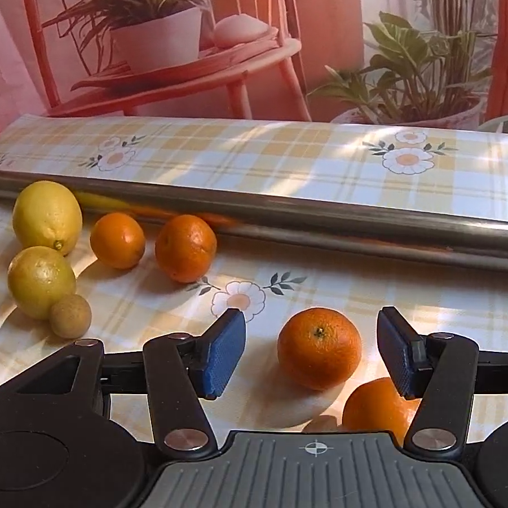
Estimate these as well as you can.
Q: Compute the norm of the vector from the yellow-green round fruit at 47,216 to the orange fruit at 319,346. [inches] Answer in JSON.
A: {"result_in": 8.0}
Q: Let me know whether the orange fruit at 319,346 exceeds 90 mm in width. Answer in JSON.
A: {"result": false}
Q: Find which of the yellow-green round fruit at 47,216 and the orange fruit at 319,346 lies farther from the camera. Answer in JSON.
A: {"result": "yellow-green round fruit"}
